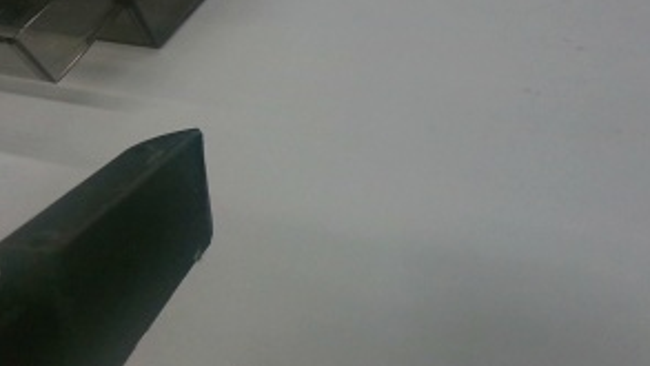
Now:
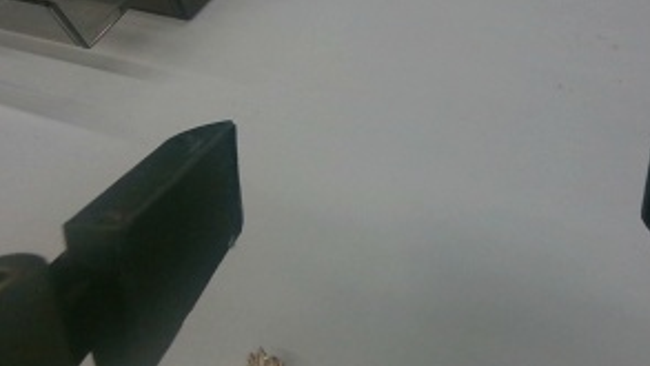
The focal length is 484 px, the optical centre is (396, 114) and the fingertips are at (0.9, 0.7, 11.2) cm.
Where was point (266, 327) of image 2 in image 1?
[244, 348]
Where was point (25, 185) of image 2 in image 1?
out of view
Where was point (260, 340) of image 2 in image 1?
[237, 362]
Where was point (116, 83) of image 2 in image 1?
[86, 115]
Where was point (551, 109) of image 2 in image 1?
[524, 115]
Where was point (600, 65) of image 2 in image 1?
[569, 68]
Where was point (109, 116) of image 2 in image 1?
[79, 149]
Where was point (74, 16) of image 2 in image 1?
[39, 52]
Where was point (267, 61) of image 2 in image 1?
[238, 83]
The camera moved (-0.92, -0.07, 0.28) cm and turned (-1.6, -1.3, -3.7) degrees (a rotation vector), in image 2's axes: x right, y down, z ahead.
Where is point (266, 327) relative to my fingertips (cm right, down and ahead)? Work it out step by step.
Match in image 1: (244, 348)
Lens distortion: small
Corrected for the turn = (244, 348) rotated by (1.6, 1.3, 3.7) degrees = (244, 320)
Disparity in x = 244 - 266 = -22 px
Pixels from centre = 244 - 396 = -152 px
Depth = (focal length * move right - pixels from centre * move ahead) / disparity = (484 * (-0.92) - (-152) * 0.28) / (-22) = (-445.28 - (-42.56)) / (-22) = -402.72 / (-22) = 18.3 cm
Right of the camera = (x - centre x) * depth / focal length = (266 - 396) * 18.3 / 484 = -4.9 cm
Down from the camera = (y - centre y) * depth / focal length = (327 - 114) * 18.3 / 484 = 8.1 cm
From the fingertips = (right, down, depth) - fingertips = (-4.9, 8.1, 18.3) - (0.9, 0.7, 11.2) = (-5.8, 7.4, 7.1) cm
If I closed now, would that point be between the fingertips? no
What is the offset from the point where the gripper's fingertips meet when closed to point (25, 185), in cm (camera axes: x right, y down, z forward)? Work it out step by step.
Match in image 1: out of view, so can't triangulate
Depth by eye: about 23.1 cm
Right of the camera: about -17.9 cm
Down from the camera: about 3.4 cm
From the fingertips = (right, down, depth) - fingertips = (-17.9, 3.4, 23.1) - (0.9, 0.7, 11.2) = (-18.8, 2.7, 11.9) cm
If I closed now, would that point be between the fingertips? no
